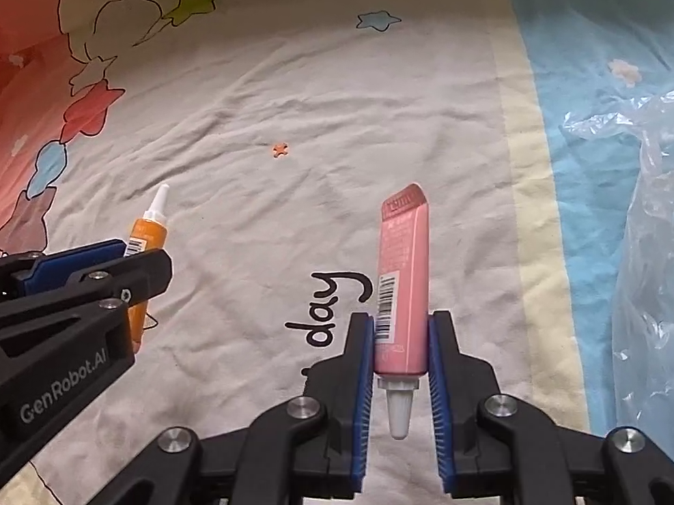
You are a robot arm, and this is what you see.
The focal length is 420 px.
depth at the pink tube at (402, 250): 4.8 inches
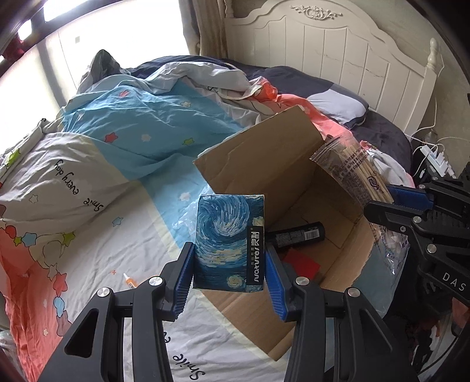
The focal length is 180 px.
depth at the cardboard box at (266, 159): 9.8 inches
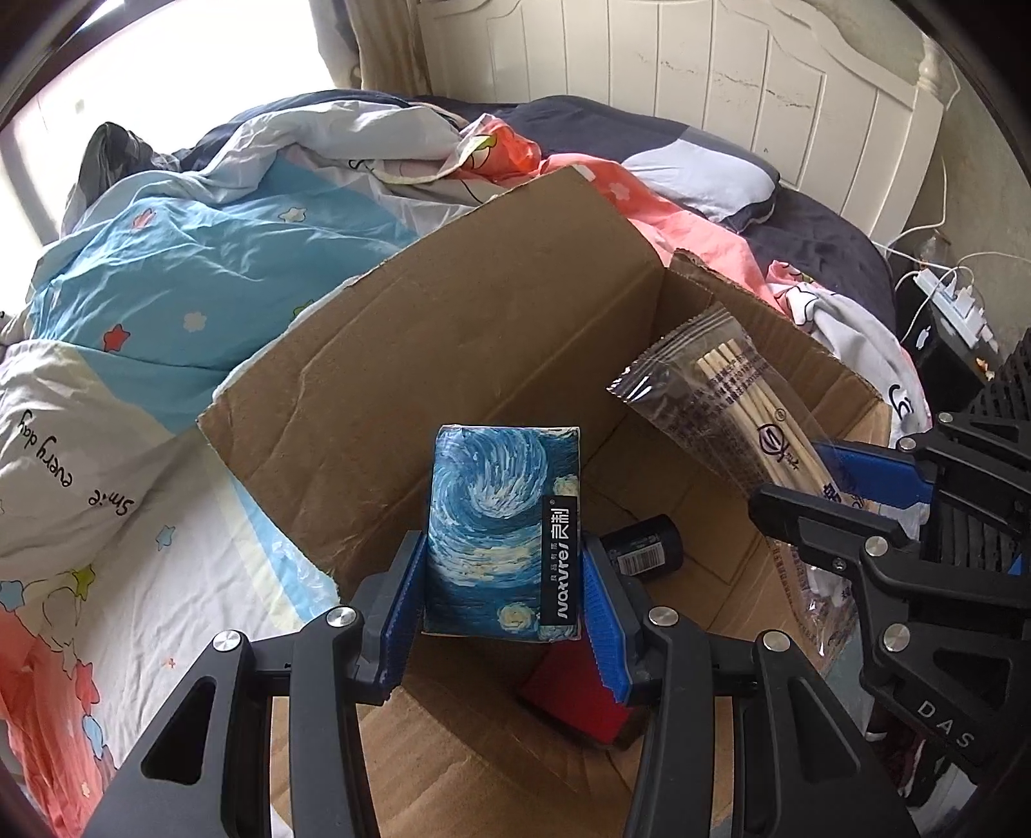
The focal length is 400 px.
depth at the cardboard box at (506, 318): 6.4 inches
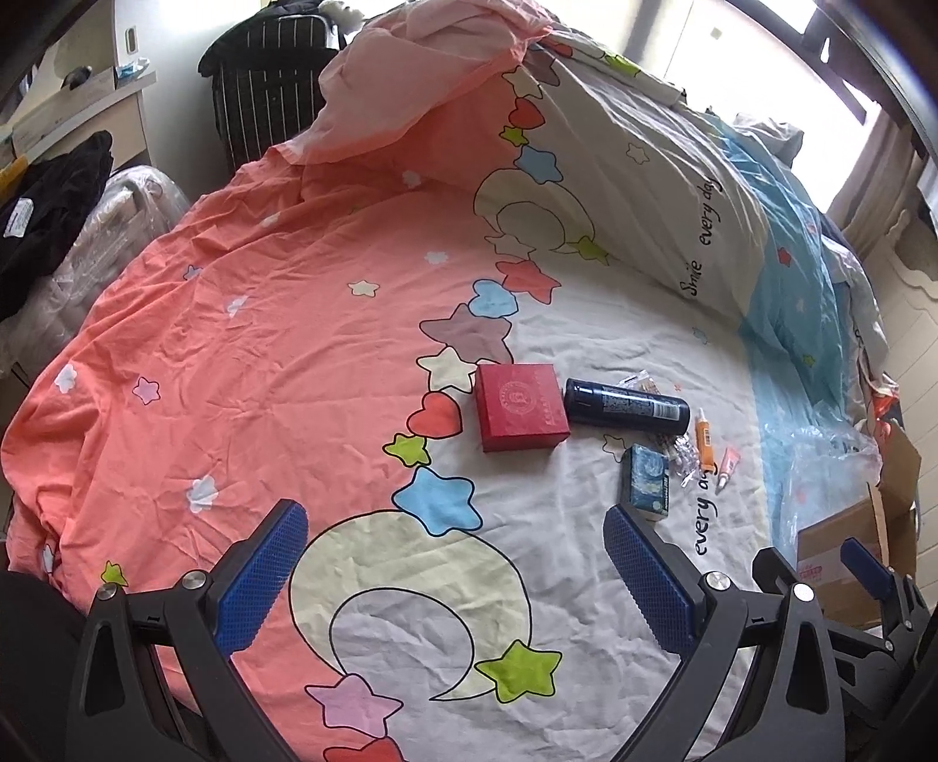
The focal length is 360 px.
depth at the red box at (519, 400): 11.5 inches
